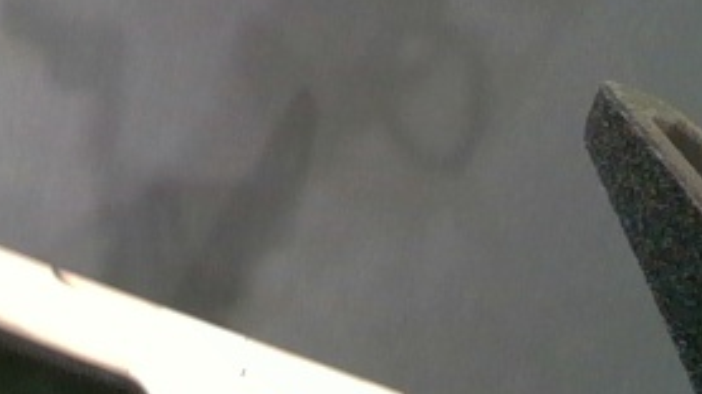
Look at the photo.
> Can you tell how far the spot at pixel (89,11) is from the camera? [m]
0.233 m.
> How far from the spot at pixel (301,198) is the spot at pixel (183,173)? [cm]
4.2 cm.
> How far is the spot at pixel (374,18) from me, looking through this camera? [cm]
25.1 cm.
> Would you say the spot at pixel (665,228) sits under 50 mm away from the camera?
Nope.
